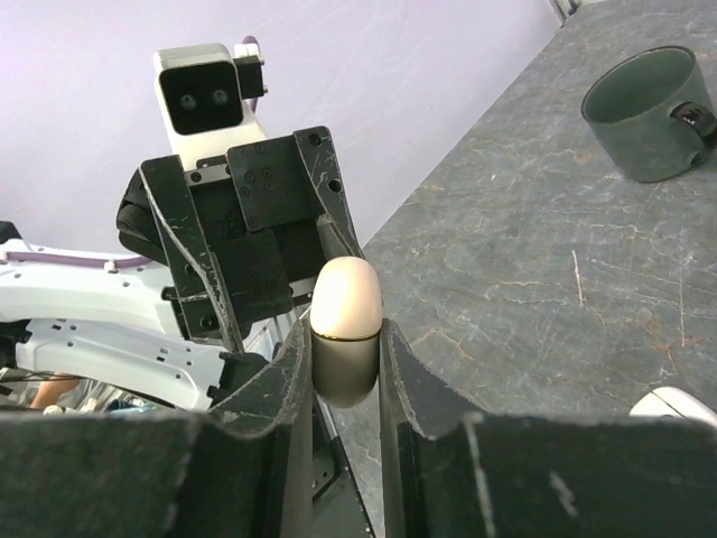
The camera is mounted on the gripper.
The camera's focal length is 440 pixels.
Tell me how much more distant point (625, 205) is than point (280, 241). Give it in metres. 0.167
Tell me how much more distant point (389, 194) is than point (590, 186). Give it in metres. 0.346
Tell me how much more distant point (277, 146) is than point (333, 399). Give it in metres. 0.119
